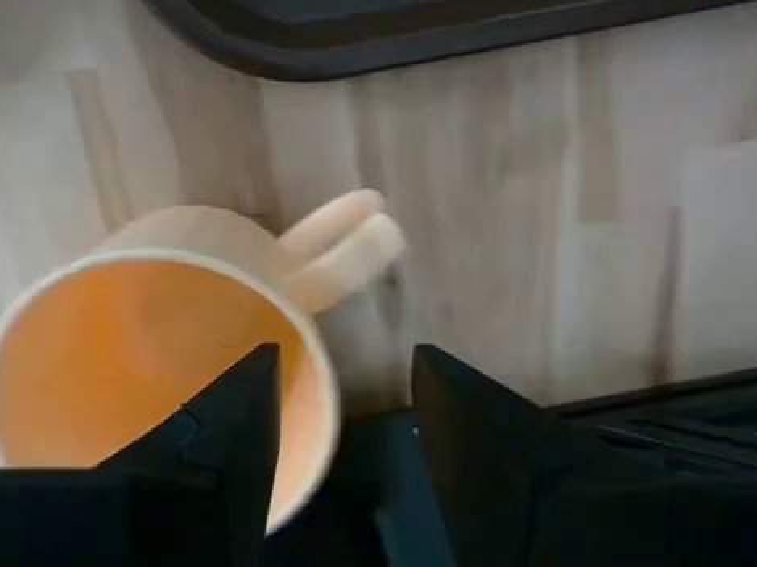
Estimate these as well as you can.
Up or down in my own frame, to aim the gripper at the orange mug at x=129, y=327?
down
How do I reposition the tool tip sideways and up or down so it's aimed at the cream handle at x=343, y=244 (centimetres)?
left: 0.1cm; up: 1.9cm
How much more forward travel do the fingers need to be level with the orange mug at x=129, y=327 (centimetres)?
around 9.1cm
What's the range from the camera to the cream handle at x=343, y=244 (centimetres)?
around 13.2cm
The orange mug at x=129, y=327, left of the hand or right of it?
left
